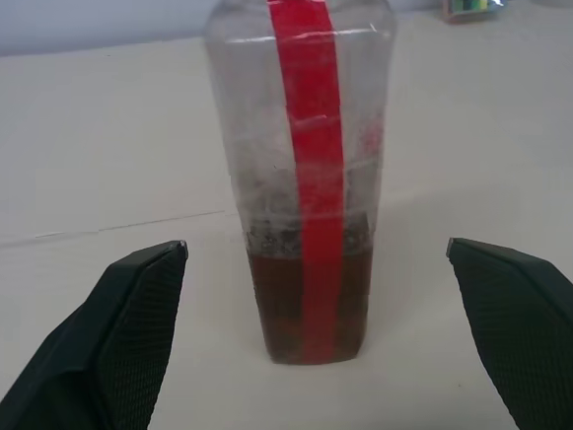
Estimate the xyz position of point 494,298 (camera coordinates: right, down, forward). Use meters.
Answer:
(0.044, 0.018, 0.081)

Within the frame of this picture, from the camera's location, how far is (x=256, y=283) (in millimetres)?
139

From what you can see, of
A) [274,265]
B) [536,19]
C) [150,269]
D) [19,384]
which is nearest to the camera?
[19,384]

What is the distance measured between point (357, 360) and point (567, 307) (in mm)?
109

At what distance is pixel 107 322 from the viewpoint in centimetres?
6.3

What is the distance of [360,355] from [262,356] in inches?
1.62

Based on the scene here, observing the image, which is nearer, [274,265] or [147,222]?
[274,265]

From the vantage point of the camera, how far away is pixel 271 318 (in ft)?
0.48

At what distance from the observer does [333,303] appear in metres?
0.14

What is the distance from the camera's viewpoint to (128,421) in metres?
0.07

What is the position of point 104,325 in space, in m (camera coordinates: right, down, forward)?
(-0.029, 0.018, 0.062)

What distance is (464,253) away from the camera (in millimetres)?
96

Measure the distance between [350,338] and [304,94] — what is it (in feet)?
0.33

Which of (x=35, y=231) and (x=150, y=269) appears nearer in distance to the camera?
(x=150, y=269)

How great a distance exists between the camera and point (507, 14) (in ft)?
1.70

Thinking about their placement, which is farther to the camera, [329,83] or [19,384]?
[329,83]

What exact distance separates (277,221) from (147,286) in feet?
0.16

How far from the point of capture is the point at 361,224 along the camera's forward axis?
12.2cm

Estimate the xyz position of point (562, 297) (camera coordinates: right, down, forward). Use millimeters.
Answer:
(47, 14, 66)

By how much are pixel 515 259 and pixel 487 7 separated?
534 millimetres

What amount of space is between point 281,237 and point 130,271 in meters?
0.05

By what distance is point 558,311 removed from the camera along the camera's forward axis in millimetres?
64

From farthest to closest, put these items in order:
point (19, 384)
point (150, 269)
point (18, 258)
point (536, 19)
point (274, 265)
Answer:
1. point (536, 19)
2. point (18, 258)
3. point (274, 265)
4. point (150, 269)
5. point (19, 384)
